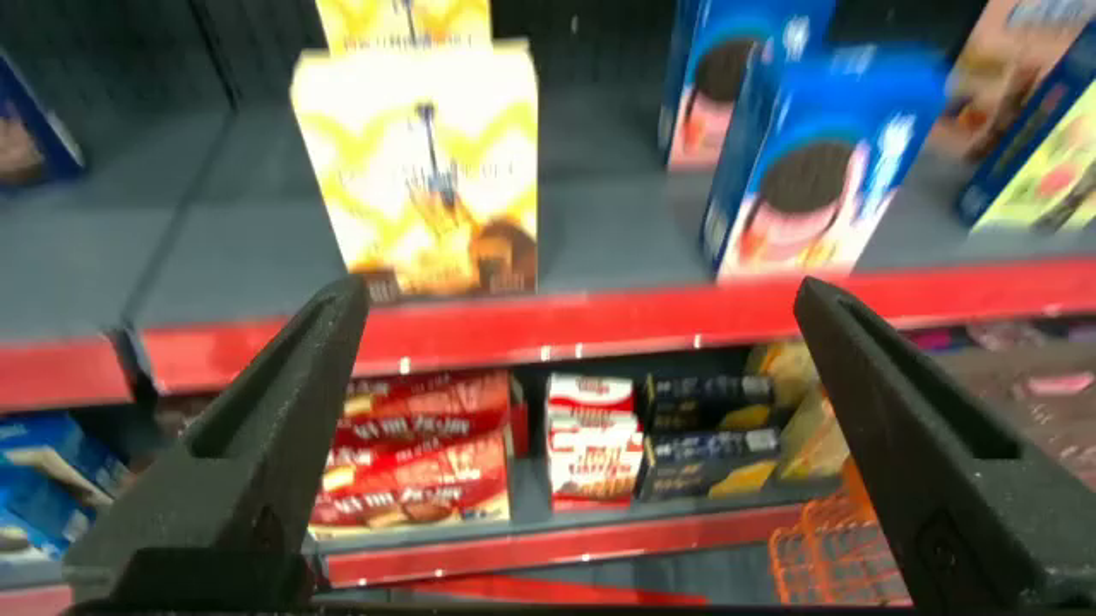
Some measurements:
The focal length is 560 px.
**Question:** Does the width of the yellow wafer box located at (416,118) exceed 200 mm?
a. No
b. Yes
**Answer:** a. No

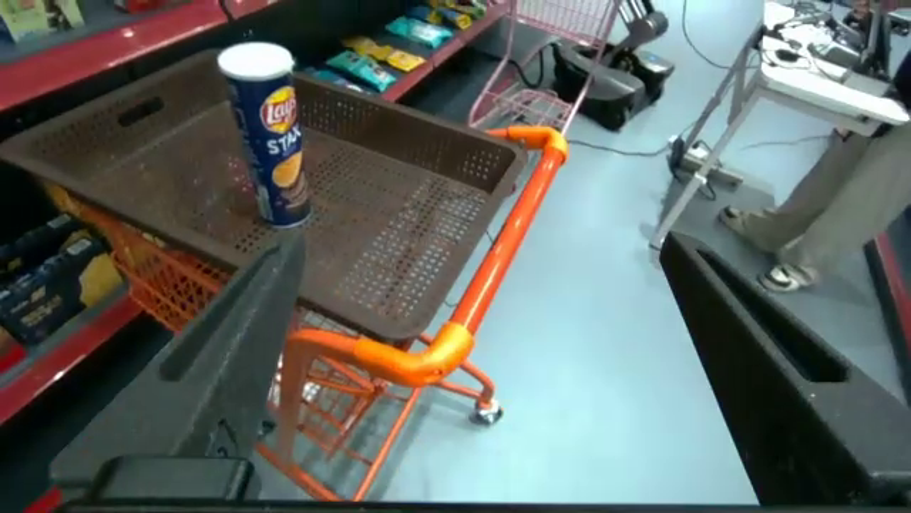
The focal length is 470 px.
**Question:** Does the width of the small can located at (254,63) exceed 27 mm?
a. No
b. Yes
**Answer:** b. Yes

